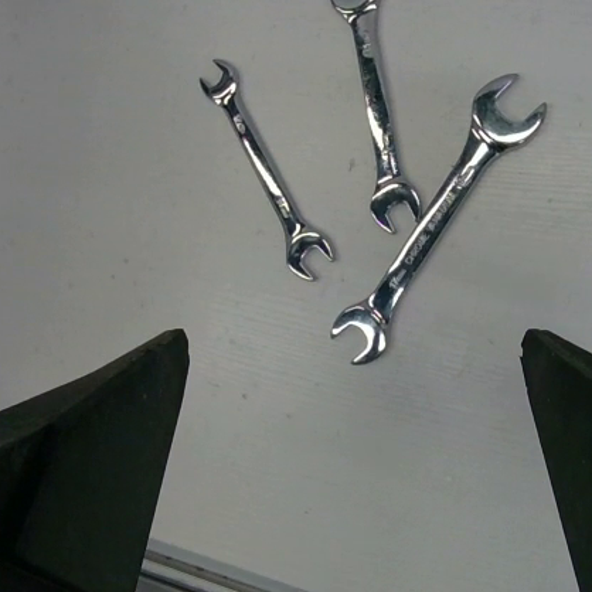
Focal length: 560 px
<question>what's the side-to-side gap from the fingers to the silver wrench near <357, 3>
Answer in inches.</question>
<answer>0.1 in right</answer>
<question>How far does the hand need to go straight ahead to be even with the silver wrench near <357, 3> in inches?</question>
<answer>9.6 in</answer>
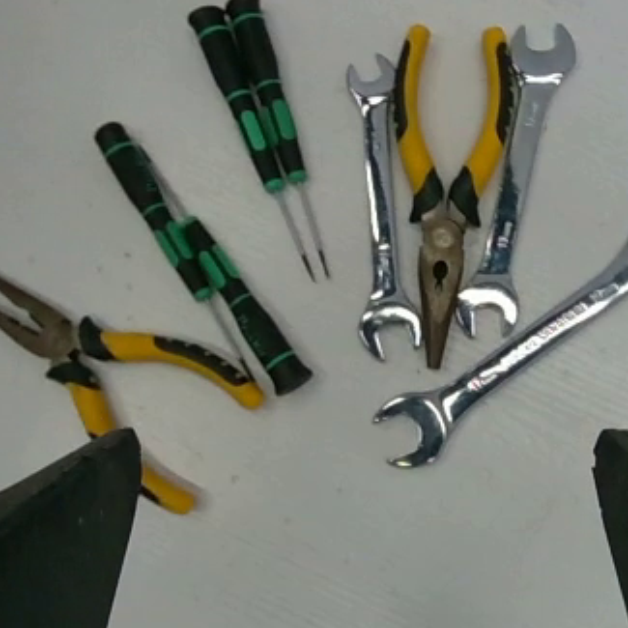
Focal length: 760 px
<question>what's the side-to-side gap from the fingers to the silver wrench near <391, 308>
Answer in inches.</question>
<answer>0.5 in right</answer>
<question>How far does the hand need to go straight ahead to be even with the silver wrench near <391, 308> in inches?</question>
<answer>6.5 in</answer>
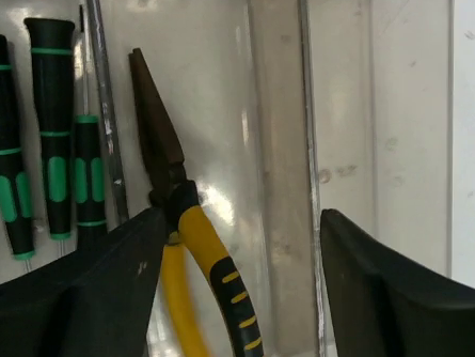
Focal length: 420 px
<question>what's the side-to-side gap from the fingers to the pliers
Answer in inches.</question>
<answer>1.3 in left</answer>
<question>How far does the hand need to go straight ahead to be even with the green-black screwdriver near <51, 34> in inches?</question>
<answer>2.9 in</answer>
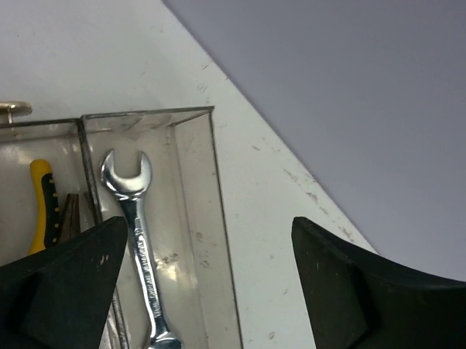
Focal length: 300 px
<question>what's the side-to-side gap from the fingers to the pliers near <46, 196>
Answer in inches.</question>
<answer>4.1 in left</answer>
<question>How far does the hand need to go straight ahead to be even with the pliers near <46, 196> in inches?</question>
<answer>1.3 in</answer>
